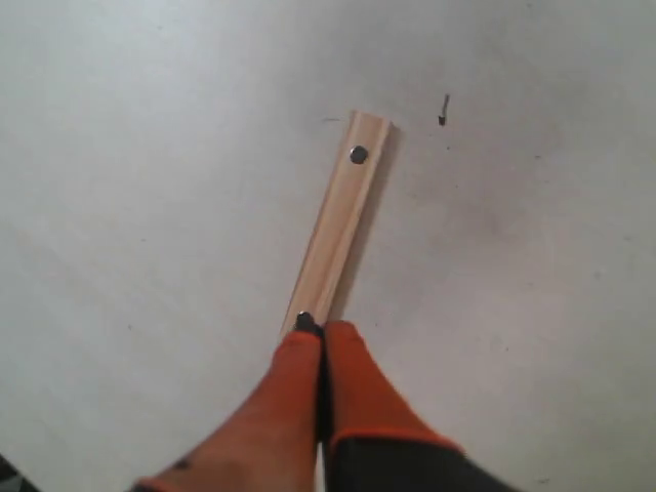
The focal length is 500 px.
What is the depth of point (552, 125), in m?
0.204
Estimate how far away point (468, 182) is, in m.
0.211
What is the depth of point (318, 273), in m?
0.217
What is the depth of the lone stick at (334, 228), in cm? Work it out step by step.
Physical size: about 1.8 cm
Edges: (316, 222), (355, 235)
Size in pixels = sqrt((355 - 316)^2 + (235 - 222)^2) = 41 px
Depth = focal length * physical size / size in pixels = 500 * 1.8 / 41 = 22.0 cm
